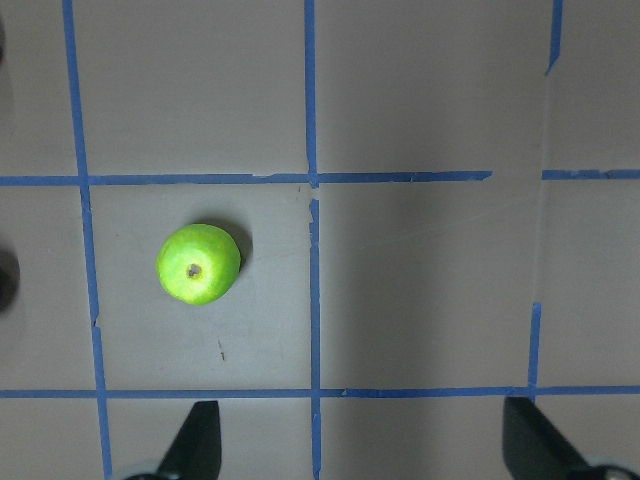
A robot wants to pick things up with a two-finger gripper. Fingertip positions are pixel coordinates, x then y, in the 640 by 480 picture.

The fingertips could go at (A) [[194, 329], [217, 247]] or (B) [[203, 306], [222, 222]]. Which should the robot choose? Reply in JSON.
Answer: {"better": "B", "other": "finger_hits_object"}

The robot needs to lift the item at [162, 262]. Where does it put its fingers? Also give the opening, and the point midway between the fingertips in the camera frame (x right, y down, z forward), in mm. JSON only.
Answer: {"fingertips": [[172, 226], [230, 295]], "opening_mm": 90, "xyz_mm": [-122, 22, 462]}

